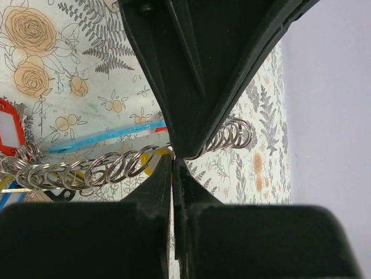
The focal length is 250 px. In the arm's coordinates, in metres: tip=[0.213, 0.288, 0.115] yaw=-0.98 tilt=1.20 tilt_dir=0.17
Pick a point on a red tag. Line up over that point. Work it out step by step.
Red tag: pixel (6, 125)
Spot straight below the gripper: (88, 164)
Gap right in the picture: about -0.069 m
Gap up in the picture: about 0.027 m
Picture right, in the arm's axes = (cos(yaw), sin(yaw)) = (cos(-0.98), sin(-0.98)) = (0.557, -0.830)
Picture up, in the arm's axes = (-sin(yaw), cos(yaw)) = (0.830, 0.557)
Move = gap right * picture right + gap up * picture up = -0.069 * (0.557, -0.830) + 0.027 * (0.830, 0.557) = (-0.016, 0.072) m
New position = tip + move = (0.213, 0.288) + (-0.016, 0.072) = (0.197, 0.360) m
Distance to move = sqrt((-0.016)^2 + 0.072^2) = 0.074 m
Lined up already (within 0.02 m)? 0.074 >= 0.02, so no
